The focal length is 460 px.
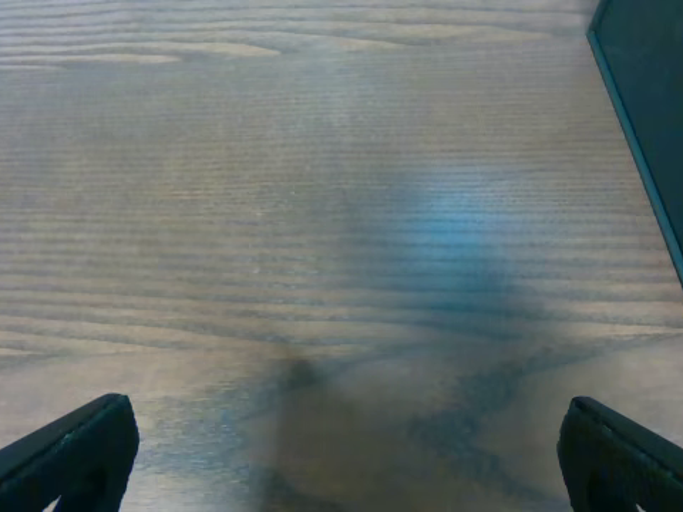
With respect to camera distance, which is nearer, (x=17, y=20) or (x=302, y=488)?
(x=302, y=488)

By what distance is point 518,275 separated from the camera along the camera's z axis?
19.7cm

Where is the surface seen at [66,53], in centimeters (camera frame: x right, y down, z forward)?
(-17.5, -12.9, 29.1)

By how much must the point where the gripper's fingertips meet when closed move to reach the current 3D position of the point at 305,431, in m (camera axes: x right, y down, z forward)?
(-0.013, 0.032, 0.078)

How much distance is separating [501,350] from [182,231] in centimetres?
15.2

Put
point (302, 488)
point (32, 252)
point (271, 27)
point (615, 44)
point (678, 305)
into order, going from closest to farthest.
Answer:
point (302, 488), point (678, 305), point (32, 252), point (615, 44), point (271, 27)

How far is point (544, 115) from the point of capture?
0.784 feet

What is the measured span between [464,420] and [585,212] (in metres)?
0.111

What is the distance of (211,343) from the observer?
0.192m

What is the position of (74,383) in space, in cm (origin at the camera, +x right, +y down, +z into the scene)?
(-10.9, 5.2, 18.8)

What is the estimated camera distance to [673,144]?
7.73 inches

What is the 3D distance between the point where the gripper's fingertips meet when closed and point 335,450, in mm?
83

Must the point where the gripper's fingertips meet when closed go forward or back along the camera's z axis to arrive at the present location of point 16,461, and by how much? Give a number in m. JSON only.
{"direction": "back", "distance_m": 0.030}

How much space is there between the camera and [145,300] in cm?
20.3

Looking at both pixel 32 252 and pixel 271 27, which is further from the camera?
pixel 271 27

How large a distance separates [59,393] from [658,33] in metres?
0.304

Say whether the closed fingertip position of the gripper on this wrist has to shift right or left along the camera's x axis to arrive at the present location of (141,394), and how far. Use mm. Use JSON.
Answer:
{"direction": "left", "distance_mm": 79}

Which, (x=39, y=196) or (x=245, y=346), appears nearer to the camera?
(x=245, y=346)

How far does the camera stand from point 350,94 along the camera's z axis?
0.256 m

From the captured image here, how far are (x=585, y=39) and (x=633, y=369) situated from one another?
19.5 centimetres

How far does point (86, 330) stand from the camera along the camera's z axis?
0.198 meters

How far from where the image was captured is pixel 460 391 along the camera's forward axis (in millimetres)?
176

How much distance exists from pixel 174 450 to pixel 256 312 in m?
0.061

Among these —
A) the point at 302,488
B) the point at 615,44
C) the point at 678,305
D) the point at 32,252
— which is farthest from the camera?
the point at 615,44

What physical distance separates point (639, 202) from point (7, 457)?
241mm

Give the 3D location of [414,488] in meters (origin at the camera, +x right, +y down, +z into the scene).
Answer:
(0.026, 0.082, 0.161)

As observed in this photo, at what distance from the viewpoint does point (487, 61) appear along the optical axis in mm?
261
